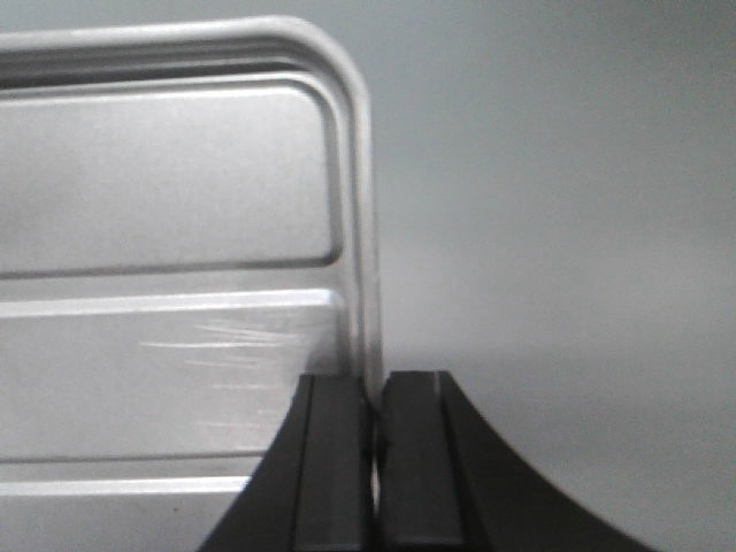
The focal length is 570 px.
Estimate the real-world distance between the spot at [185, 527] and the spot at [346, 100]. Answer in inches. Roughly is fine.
4 in
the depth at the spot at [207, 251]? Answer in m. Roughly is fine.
0.11 m
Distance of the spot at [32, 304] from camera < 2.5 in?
no
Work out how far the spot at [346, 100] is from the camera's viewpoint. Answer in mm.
104 mm
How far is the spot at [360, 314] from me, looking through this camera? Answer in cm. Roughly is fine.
11 cm
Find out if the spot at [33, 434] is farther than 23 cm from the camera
no
